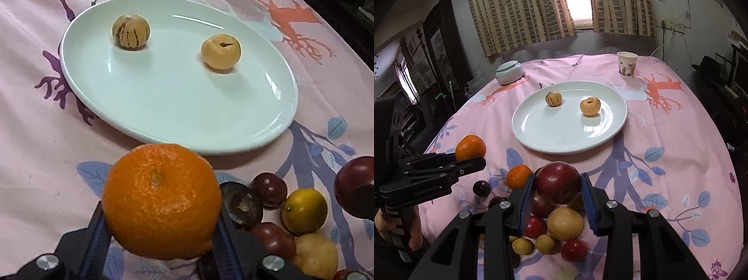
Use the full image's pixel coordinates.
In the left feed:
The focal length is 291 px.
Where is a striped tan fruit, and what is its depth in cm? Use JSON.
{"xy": [131, 33], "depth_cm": 30.1}
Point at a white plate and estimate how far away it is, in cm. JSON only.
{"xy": [183, 113], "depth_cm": 27.4}
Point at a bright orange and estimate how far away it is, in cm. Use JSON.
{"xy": [162, 201], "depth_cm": 9.5}
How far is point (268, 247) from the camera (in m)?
0.174
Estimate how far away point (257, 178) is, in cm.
22.9
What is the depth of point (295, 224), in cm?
20.1
